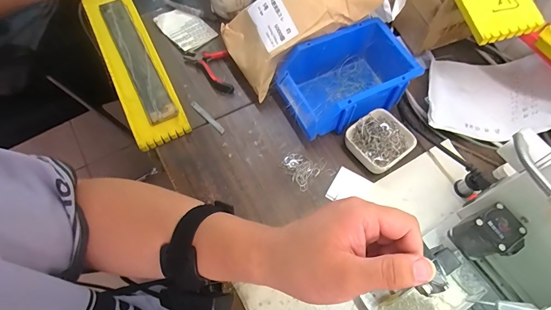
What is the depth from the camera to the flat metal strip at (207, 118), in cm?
50.4
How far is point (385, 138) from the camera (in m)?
0.454
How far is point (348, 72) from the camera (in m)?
0.444
